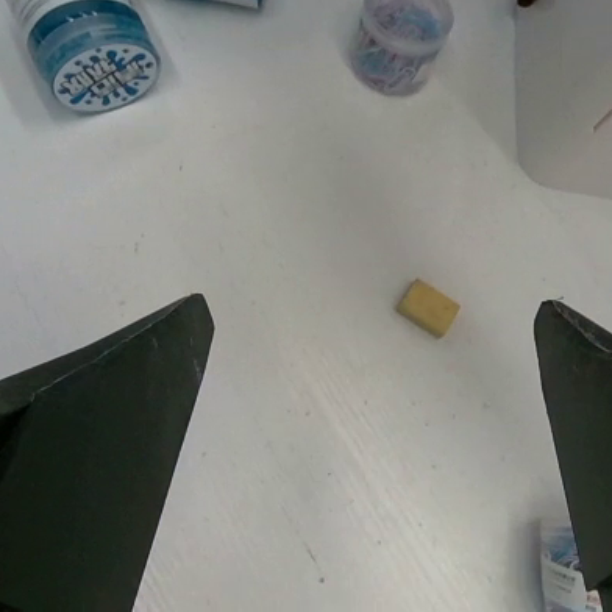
Prompt: Which way should I slide the crop box to centre the blue-white canister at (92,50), left or right?
Response: Left.

Prompt: Which vertical edge of the frame is not the closest one to the blue-white canister, left or right?
Response: Right.

